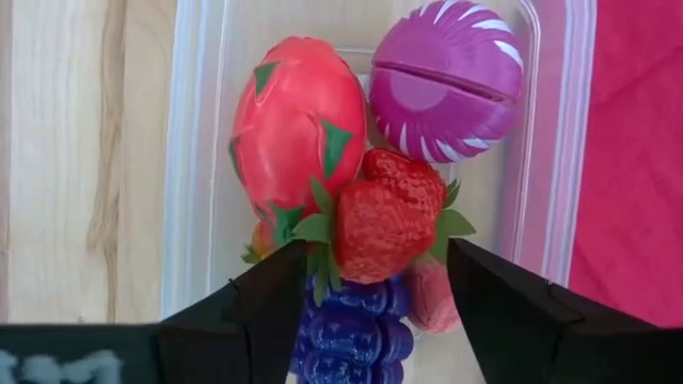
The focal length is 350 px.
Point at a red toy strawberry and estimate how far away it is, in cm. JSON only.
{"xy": [381, 222], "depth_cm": 11.0}
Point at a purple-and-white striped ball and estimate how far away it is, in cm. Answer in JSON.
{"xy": [446, 79], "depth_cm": 11.0}
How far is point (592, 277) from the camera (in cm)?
15.9
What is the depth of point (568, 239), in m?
0.156
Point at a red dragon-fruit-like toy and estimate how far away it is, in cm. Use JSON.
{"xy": [294, 117], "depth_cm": 10.5}
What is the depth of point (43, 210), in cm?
15.2
